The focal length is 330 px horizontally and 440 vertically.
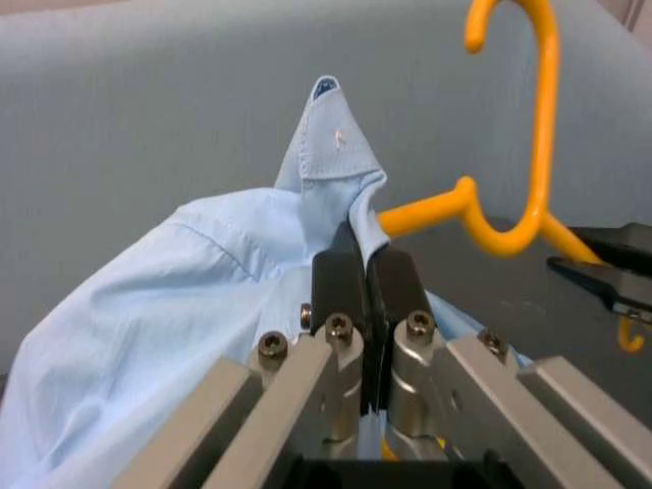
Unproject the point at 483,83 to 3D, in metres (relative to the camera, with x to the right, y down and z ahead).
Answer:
(0.306, -0.235, 0.629)

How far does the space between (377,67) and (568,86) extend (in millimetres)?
326

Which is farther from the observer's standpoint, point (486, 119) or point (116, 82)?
point (486, 119)

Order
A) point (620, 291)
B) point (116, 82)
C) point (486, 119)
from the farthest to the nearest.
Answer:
point (486, 119) > point (116, 82) > point (620, 291)

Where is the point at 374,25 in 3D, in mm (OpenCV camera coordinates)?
(83, -270, 537)

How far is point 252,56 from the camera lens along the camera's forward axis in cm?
49.8

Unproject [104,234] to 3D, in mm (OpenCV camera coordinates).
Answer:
(-348, -14, 521)

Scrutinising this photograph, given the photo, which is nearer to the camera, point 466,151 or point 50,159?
point 50,159

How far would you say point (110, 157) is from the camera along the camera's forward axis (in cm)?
48.4

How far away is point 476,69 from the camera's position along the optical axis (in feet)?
2.020

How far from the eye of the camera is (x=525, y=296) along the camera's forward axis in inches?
20.53

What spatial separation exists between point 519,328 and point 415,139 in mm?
310

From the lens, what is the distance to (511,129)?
2.197 ft

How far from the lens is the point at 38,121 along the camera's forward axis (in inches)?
17.49

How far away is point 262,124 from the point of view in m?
0.537

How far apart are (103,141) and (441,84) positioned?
1.851 ft

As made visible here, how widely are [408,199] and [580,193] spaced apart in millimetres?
298

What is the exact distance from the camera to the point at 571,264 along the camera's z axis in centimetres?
20.0

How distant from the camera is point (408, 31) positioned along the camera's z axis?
555 millimetres

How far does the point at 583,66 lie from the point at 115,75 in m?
0.718

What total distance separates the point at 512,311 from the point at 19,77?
2.394 ft

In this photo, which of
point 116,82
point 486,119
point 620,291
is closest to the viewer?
point 620,291

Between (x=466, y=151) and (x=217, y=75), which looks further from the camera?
(x=466, y=151)
